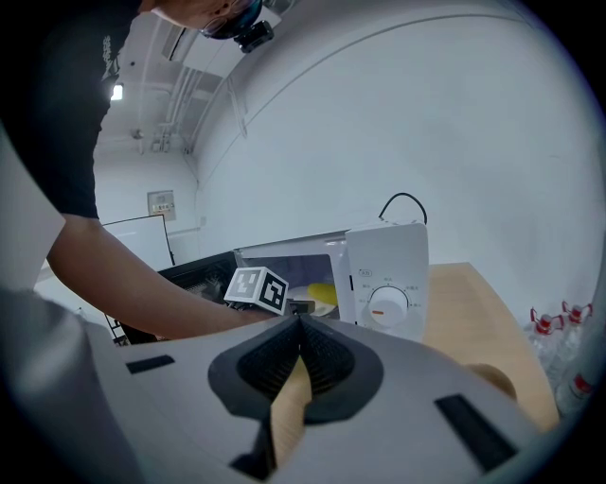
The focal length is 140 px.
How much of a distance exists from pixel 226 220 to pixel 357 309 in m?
1.69

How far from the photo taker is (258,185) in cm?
106.5

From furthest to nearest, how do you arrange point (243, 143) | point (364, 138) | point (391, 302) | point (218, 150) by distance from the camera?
point (218, 150) → point (243, 143) → point (364, 138) → point (391, 302)

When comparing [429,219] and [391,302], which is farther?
[429,219]

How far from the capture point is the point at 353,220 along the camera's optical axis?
687 mm

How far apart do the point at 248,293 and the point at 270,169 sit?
98.4 cm

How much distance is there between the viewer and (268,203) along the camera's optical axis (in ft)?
3.41

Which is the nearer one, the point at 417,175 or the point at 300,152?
the point at 417,175

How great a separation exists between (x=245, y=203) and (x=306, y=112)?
873mm

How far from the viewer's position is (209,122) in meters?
1.48

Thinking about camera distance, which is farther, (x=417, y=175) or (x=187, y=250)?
(x=187, y=250)

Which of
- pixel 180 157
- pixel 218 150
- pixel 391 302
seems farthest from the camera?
pixel 180 157

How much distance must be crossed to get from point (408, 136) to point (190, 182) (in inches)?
114.97

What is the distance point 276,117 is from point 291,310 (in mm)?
1192

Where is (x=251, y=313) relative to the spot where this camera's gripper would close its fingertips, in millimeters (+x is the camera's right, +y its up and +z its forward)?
(-73, -57, 93)

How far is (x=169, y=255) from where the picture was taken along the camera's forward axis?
1519 millimetres

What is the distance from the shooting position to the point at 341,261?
0.600 ft

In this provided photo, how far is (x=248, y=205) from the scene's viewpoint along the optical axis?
119.5 centimetres

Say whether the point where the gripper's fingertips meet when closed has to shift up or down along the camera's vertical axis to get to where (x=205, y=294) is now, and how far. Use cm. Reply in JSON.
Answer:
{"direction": "down", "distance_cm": 7.7}

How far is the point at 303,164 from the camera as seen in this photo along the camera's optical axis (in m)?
0.79

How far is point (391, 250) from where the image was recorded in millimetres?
115

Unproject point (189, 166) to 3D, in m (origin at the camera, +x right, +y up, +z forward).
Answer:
(-2.015, 1.351, 1.967)

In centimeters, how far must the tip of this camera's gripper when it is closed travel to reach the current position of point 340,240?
10.5

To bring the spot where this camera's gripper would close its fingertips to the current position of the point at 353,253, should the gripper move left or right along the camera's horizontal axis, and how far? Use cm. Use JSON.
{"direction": "right", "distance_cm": 5.8}

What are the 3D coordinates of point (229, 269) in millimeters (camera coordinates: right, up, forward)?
(-193, -72, 347)

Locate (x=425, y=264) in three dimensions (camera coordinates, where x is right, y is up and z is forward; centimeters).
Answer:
(10.5, -1.9, 10.0)

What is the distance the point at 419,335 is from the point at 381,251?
101mm
